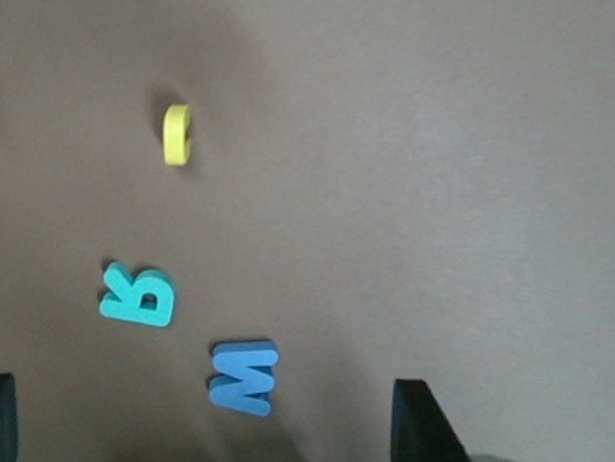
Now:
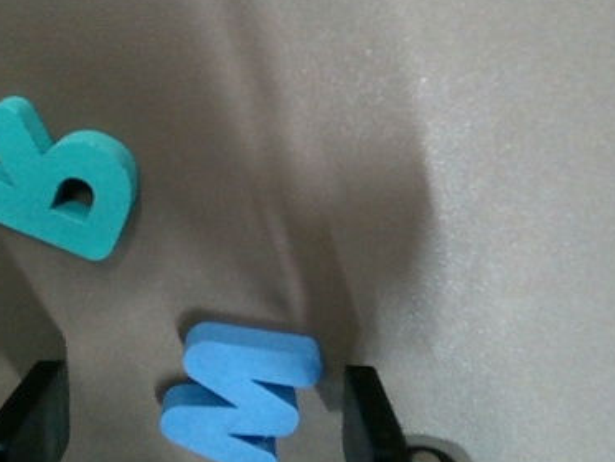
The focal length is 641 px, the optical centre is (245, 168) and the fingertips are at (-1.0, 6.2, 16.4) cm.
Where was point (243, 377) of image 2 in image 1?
[242, 366]
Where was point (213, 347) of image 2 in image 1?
[225, 354]
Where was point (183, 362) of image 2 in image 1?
[213, 364]
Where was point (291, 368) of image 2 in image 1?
[266, 357]
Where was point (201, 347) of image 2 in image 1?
[220, 355]
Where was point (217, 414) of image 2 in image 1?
[235, 387]
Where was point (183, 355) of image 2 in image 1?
[212, 361]
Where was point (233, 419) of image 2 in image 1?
[243, 388]
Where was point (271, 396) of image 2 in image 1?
[258, 372]
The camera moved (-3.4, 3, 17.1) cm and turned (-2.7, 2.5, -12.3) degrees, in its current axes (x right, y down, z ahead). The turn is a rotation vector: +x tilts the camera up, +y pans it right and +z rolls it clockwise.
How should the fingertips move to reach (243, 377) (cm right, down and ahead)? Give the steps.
In image 1: (242, 366)
Lens distortion: small
With the camera's turn undone = (242, 366) rotated by (2.7, -2.5, 12.3) degrees = (176, 326)
Parallax in x = 176 − 243 = -67 px
Pixels from centre = 176 − 245 = -69 px
Depth = (focal length × move right − pixels from centre × move ahead) / parallax = (641 × (-3.4) − (-69) × 17.1) / (-67) = (-2179.4 − (-1179.9)) / (-67) = -999.5 / (-67) = 14.9 cm
Right of the camera = (x − centre x) × depth / focal length = (243 − 245) × 14.9 / 641 = 0.0 cm
Down from the camera = (y − centre y) × depth / focal length = (377 − 168) × 14.9 / 641 = 4.9 cm
Offset = (right, down, depth) − fingertips = (0.0, 4.9, 14.9) − (-1.0, 6.2, 16.4) = (1.0, -1.3, -1.5) cm
Between the fingers? maybe
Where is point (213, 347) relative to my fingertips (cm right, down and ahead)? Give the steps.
In image 1: (225, 354)
Lens distortion: small
With the camera's turn undone = (225, 354) rotated by (2.7, -2.5, 12.3) degrees = (162, 311)
Parallax in x = 162 − 213 = -51 px
Pixels from centre = 162 − 245 = -83 px
Depth = (focal length × move right − pixels from centre × move ahead) / parallax = (641 × (-3.4) − (-83) × 17.1) / (-51) = (-2179.4 − (-1419.3)) / (-51) = -760.1 / (-51) = 14.9 cm
Right of the camera = (x − centre x) × depth / focal length = (213 − 245) × 14.9 / 641 = -0.7 cm
Down from the camera = (y − centre y) × depth / focal length = (347 − 168) × 14.9 / 641 = 4.2 cm
Offset = (right, down, depth) − fingertips = (-0.7, 4.2, 14.9) − (-1.0, 6.2, 16.4) = (0.3, -2.0, -1.5) cm
Between the fingers? no
